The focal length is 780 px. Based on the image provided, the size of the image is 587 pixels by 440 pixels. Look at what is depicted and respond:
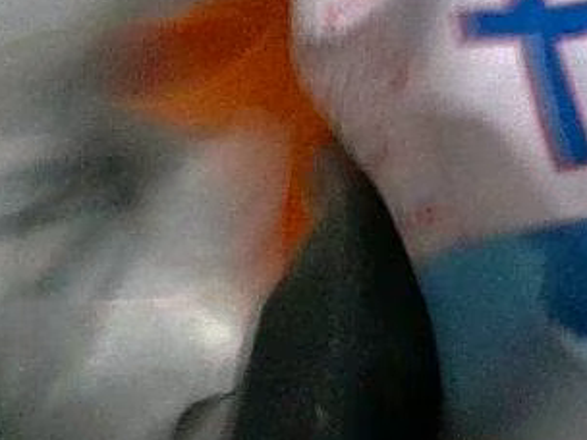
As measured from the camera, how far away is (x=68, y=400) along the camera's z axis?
2.170 ft

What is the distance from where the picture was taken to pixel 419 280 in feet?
0.23

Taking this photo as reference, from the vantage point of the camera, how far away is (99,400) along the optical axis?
0.66m

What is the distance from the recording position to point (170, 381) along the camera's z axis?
0.66 m

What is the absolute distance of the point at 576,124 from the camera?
0.199 feet

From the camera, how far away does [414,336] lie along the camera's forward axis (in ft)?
0.23
